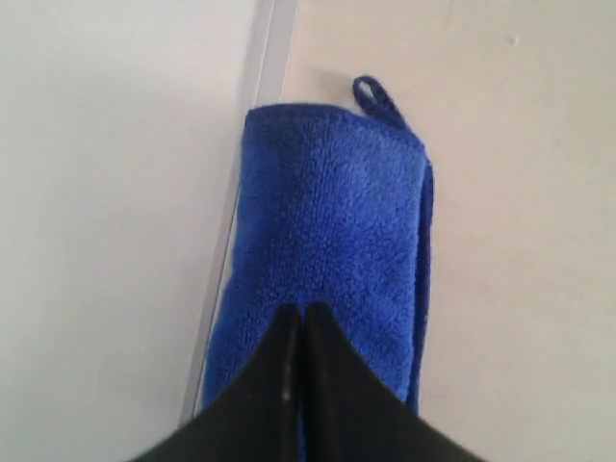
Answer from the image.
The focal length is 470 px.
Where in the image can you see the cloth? [332, 212]
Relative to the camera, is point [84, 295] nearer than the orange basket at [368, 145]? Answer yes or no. There isn't an orange basket in this view.
